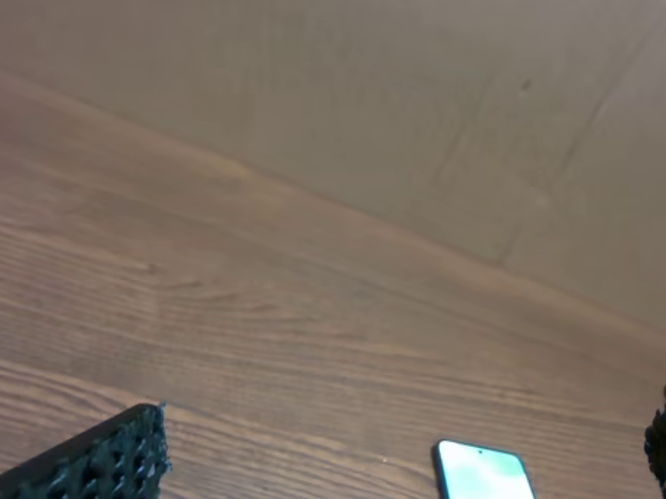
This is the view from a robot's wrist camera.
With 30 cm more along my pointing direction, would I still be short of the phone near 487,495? nope
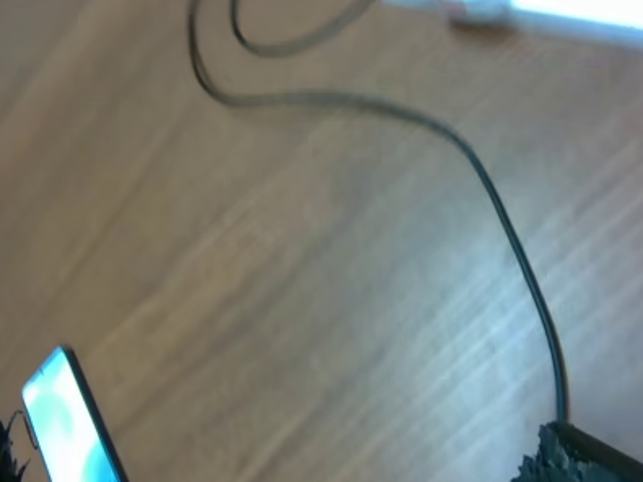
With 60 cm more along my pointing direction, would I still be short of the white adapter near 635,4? nope
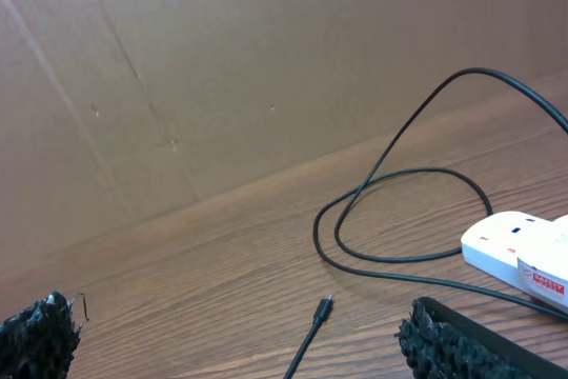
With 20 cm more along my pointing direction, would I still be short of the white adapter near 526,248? nope
